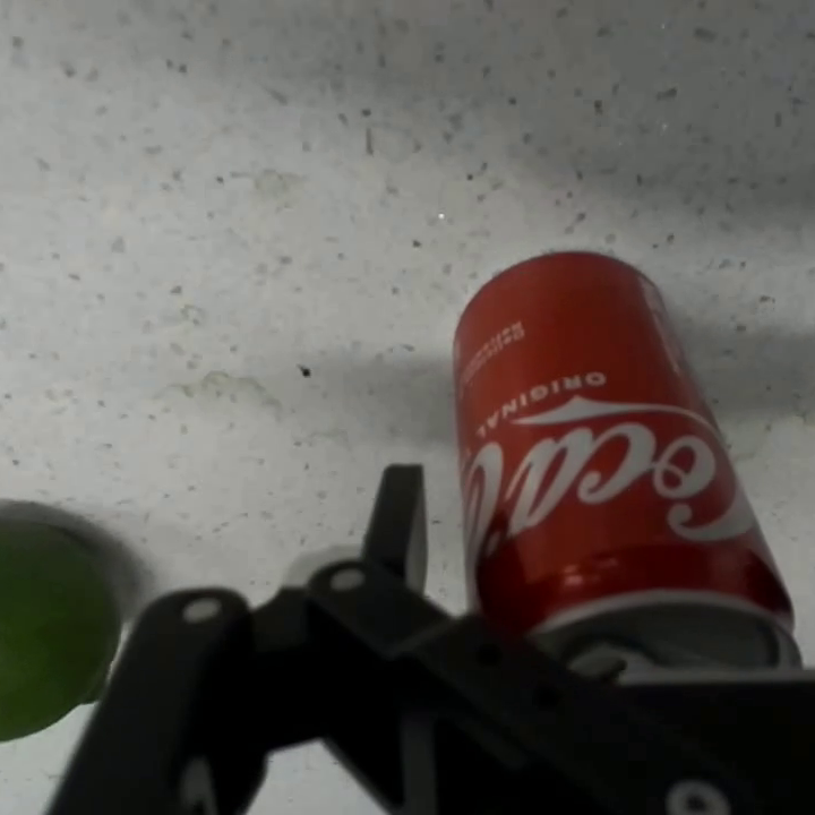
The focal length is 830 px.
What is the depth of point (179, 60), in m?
0.164
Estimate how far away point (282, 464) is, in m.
0.236
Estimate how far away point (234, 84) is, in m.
0.168
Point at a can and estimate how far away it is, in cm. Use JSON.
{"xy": [622, 567], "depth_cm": 13.4}
